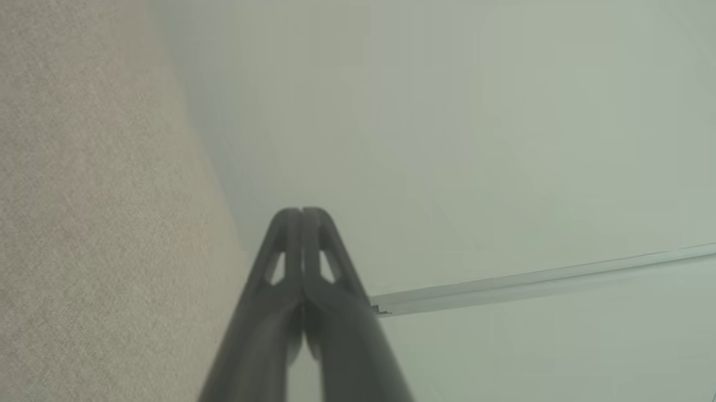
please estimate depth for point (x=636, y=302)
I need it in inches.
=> 41.2
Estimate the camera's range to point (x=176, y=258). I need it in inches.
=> 12.6
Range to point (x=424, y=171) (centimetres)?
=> 83.7
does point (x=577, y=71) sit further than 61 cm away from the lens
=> yes
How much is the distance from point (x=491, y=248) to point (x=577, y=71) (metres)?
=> 0.358
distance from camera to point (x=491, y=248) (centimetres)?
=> 94.5
